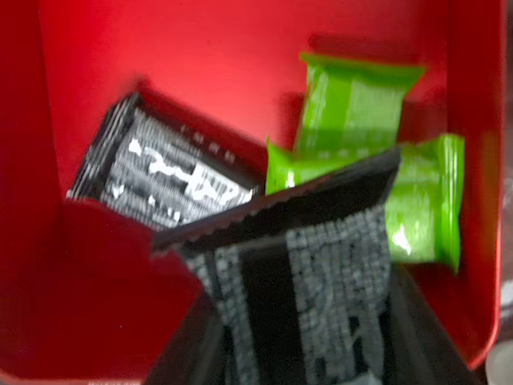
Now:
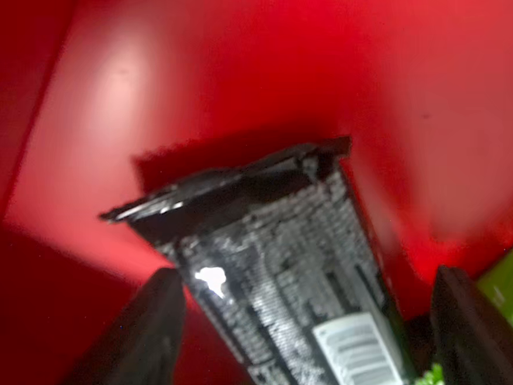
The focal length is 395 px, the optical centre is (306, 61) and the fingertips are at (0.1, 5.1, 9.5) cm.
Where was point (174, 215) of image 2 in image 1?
[99, 176]
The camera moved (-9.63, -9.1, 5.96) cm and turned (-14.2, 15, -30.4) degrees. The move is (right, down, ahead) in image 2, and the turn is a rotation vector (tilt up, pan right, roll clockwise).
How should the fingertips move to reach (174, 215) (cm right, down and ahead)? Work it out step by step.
In image 1: (99, 176)
Lens distortion: small
With the camera's turn undone = (99, 176) rotated by (14.2, -15, 30.4) degrees = (-63, -82)
Disparity in y = -82 − 215 = -297 px
Pixels from centre = -82 − 61 = -143 px
Depth = (focal length × move down − pixels from centre × move ahead) ÷ disparity = (395 × (-9.1) − (-143) × 5.96) ÷ (-297) = (-3594.5 − (-852.28)) ÷ (-297) = -2742.22 ÷ (-297) = 9.2 cm
Right of the camera ≈ -3.1 cm
Down from the camera ≈ 3.3 cm
From the fingertips = (right, down, depth) − fingertips = (-3.1, 3.3, 9.2) − (0.1, 5.1, 9.5) = (-3.2, -1.8, -0.3) cm
Between the fingers? maybe
